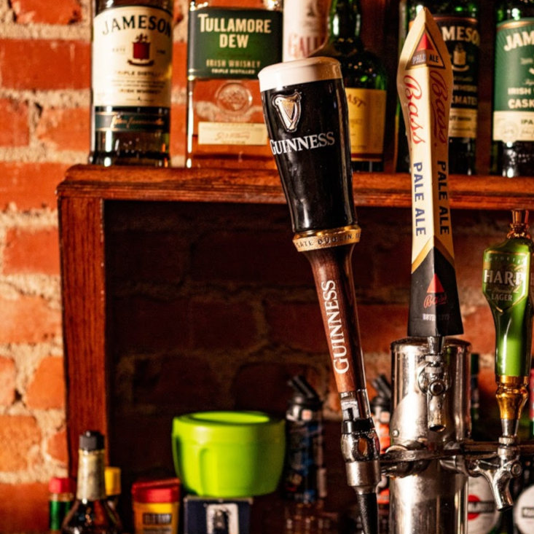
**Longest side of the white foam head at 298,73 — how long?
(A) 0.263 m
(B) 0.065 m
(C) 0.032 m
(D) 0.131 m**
(B)

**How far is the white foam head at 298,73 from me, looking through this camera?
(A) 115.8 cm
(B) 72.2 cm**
(A)

